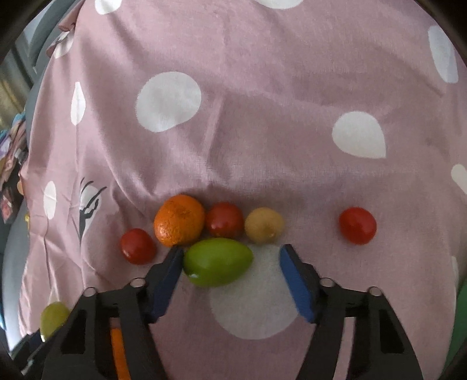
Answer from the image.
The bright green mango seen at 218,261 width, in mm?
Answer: 43
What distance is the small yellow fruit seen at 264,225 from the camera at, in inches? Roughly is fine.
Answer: 5
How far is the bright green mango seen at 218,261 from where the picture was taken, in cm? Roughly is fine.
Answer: 10
